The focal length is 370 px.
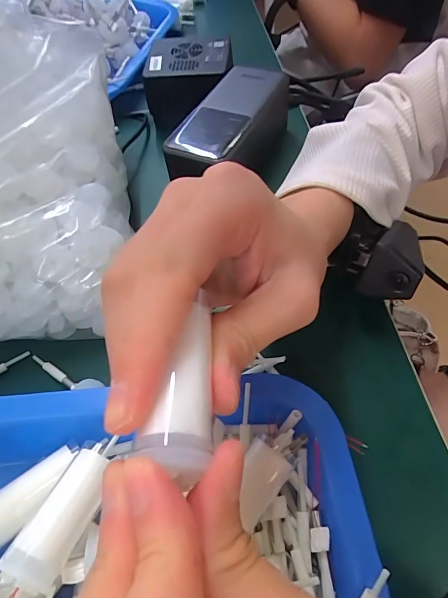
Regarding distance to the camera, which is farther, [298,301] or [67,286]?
[67,286]

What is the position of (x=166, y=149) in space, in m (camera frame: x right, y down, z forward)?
(-0.041, -0.107, 0.270)

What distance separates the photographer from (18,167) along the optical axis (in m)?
0.22

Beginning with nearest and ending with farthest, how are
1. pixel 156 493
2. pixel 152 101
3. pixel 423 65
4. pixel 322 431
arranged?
pixel 156 493, pixel 322 431, pixel 423 65, pixel 152 101

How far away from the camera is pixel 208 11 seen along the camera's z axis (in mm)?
554

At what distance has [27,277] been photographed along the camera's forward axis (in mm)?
211

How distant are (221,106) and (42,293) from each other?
197mm

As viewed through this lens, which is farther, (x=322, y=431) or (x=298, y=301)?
(x=322, y=431)

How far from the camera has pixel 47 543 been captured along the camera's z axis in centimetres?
13.0

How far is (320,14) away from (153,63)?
38.4 cm

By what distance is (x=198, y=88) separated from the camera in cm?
34.2

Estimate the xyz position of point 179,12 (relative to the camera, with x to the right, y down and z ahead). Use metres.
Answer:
(-0.055, -0.356, 0.474)

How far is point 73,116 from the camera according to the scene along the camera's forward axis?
247 mm

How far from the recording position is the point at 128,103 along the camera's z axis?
38.5 centimetres

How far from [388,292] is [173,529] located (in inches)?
6.92

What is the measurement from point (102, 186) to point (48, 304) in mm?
84

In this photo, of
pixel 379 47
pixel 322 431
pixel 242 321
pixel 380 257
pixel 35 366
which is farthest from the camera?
pixel 379 47

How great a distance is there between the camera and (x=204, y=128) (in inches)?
10.94

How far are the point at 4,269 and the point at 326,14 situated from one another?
0.64 m

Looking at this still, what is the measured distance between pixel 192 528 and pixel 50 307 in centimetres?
17.8

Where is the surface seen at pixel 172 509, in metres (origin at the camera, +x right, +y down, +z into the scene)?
(-0.010, 0.042, 0.072)

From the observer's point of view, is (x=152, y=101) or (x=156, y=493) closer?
(x=156, y=493)

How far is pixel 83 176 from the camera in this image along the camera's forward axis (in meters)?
0.25
